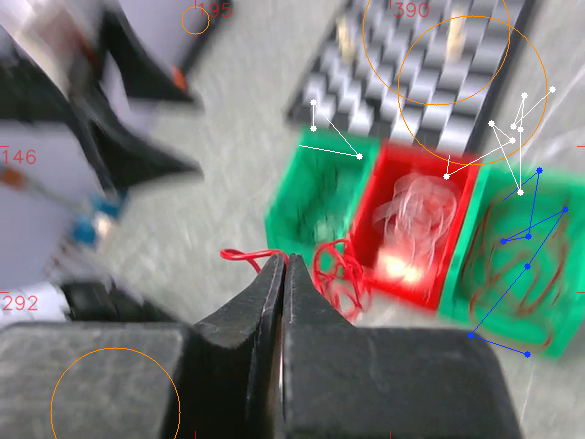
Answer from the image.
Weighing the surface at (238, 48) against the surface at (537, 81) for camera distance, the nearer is the surface at (537, 81).
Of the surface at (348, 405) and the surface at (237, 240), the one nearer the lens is the surface at (348, 405).
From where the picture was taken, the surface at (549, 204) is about 41.4 cm away.
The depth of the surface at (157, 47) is 79.6 cm.
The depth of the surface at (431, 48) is 56.0 cm.
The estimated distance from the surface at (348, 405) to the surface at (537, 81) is 60.9 cm.
